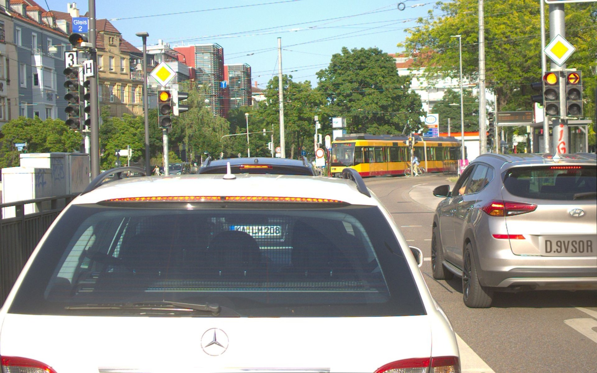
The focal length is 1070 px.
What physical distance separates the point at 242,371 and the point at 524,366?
214 inches

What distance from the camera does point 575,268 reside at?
33.9 ft

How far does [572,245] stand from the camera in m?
10.5

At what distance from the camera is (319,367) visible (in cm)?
331

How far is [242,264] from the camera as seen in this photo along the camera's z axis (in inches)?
137

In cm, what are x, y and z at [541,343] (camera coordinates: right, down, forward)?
(212, 138, 921)

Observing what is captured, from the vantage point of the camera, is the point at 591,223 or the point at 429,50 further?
the point at 429,50

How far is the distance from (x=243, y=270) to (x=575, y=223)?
7.13 m

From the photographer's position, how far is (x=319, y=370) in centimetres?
334

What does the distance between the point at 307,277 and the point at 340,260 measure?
0.42 feet

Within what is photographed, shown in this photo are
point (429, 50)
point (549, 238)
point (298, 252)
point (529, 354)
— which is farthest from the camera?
point (429, 50)

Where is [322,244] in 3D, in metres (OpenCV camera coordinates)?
(0.09, 0.20, 3.56)

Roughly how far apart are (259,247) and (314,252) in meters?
0.23

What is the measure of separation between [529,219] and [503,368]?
104 inches

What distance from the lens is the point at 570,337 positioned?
9.53 meters

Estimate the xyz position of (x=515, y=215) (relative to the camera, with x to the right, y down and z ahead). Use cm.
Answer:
(213, 32, 1040)

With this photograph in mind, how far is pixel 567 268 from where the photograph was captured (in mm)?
10367

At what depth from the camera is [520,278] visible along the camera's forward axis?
10445 millimetres

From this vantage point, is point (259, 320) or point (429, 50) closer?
point (259, 320)

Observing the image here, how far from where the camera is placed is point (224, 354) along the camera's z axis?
3310 millimetres

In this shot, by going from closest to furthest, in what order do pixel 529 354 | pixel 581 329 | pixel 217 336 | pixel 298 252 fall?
pixel 217 336, pixel 298 252, pixel 529 354, pixel 581 329

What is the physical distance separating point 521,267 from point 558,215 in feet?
2.01

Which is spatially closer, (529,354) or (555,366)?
(555,366)
